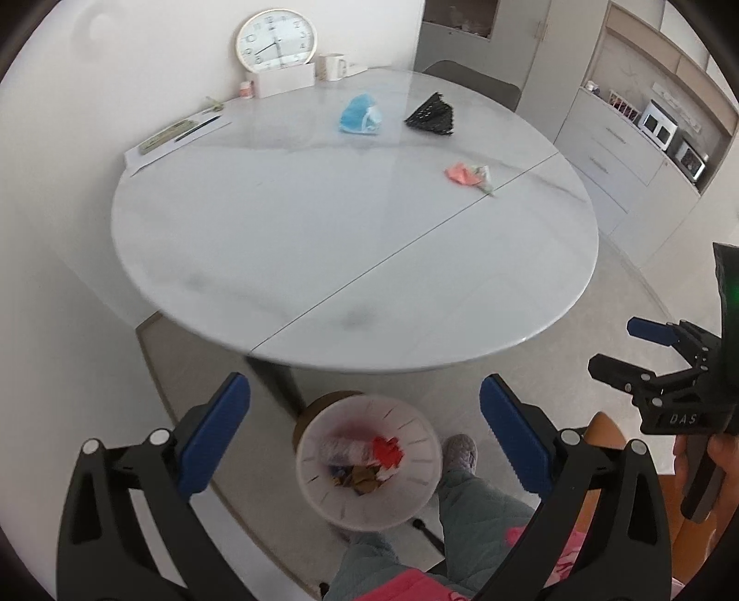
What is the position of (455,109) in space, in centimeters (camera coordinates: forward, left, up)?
(68.2, -27.6, 58.1)

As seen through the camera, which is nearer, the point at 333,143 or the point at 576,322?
the point at 333,143

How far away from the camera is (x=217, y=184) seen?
1.365ft

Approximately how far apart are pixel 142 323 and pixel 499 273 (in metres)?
1.381

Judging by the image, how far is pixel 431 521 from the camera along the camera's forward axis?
0.771 meters

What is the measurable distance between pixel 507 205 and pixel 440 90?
65.8 cm

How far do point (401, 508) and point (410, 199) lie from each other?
0.546 m

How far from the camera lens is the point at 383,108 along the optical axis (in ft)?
2.019

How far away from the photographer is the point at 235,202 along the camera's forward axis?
395 millimetres

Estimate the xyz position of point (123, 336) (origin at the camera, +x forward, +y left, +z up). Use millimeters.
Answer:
(831, 972, -139)

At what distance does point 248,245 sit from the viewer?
35.4 centimetres

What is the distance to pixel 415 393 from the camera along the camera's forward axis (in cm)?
100.5

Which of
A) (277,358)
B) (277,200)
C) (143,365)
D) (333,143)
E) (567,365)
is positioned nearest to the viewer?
(277,358)

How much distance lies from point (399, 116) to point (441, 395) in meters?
0.936

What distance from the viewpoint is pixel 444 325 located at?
0.320 m

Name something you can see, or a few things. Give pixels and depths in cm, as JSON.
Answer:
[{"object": "translucent bin", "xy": [366, 462], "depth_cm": 56.6}, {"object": "mug", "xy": [333, 65], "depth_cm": 67.8}, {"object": "pen", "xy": [178, 138], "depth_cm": 50.3}, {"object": "grey chair", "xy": [475, 83], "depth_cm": 87.0}, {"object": "round white table", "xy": [323, 241], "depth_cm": 36.8}, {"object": "white box", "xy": [284, 79], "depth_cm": 62.4}]

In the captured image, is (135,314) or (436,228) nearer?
(436,228)

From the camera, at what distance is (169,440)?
0.059 m
